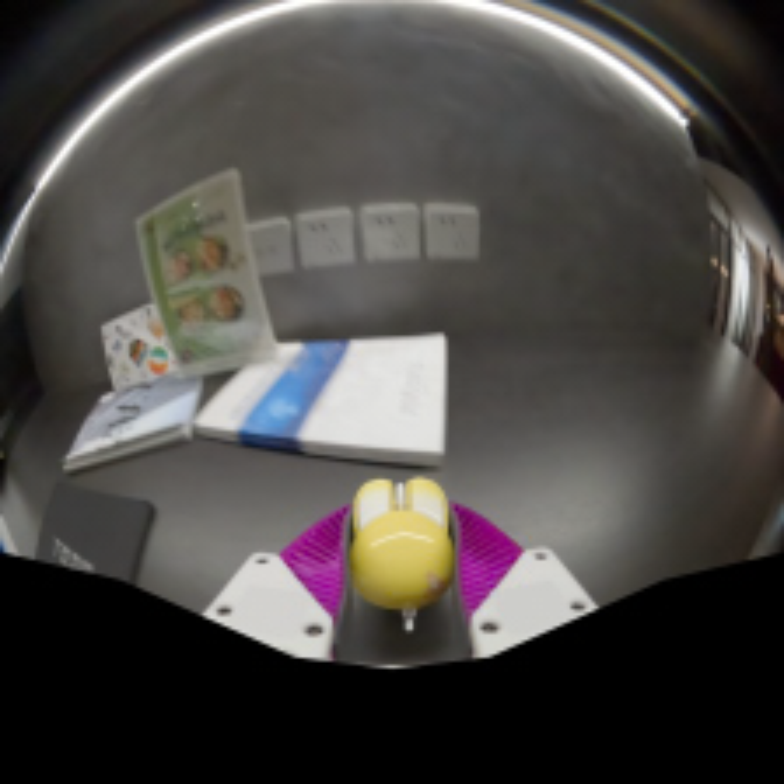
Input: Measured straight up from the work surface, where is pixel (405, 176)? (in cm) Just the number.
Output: 28.6
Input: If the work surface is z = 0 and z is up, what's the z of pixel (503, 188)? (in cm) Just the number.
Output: 27.5
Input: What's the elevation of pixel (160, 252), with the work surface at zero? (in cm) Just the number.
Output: 23.6
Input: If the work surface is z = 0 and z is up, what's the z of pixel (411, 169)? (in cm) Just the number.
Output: 29.7
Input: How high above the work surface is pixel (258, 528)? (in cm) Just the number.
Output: 0.0
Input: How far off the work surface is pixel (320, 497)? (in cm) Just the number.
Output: 0.0
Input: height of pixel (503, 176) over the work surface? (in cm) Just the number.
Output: 29.9
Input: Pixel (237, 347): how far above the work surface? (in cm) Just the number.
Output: 4.6
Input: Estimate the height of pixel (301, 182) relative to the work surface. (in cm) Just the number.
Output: 29.2
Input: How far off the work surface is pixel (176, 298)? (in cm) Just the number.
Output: 15.0
